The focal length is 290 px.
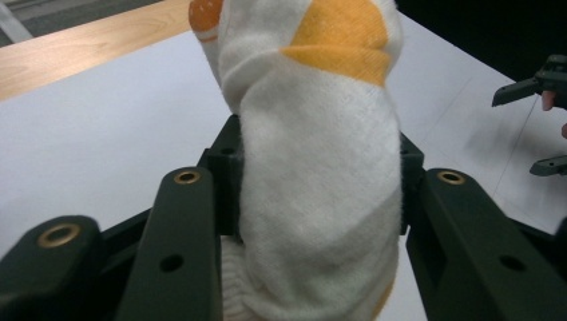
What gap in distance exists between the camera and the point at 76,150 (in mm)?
241

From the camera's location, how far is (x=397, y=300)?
9.01 inches

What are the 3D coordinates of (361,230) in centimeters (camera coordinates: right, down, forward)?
(1.9, 1.7, 7.1)

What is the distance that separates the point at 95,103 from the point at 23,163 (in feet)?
0.253

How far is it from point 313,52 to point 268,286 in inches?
2.40

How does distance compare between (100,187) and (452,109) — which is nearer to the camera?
(100,187)

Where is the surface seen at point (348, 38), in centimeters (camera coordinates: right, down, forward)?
(1.6, -3.0, 7.0)

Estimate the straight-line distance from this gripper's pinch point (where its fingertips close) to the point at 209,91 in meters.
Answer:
0.229

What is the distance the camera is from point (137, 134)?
26.1cm

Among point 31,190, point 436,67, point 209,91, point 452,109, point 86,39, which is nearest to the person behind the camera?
point 31,190

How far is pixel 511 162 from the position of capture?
13.85 inches

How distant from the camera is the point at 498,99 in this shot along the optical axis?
0.322 m

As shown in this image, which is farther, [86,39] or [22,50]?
[86,39]

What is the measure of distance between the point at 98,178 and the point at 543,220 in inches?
17.35

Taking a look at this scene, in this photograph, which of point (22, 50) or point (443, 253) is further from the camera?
point (22, 50)

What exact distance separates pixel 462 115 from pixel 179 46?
36.8 centimetres

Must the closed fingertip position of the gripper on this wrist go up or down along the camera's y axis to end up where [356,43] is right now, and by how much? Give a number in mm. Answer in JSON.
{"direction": "up", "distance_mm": 24}

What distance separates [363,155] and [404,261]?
0.219 m

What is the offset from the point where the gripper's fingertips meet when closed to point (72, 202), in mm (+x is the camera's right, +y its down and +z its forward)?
(-164, 36, 109)

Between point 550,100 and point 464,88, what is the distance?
4.68 inches

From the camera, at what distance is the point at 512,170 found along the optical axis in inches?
13.57

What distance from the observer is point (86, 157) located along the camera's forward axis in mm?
239

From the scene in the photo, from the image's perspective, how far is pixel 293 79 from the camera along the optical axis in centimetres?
7.2

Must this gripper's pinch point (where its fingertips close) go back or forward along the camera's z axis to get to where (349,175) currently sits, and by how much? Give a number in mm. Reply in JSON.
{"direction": "back", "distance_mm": 37}

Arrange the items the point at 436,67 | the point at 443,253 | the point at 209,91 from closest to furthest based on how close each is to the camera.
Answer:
the point at 443,253
the point at 209,91
the point at 436,67

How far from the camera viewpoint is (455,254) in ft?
0.197

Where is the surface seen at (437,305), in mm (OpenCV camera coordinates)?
(36, 34, 67)
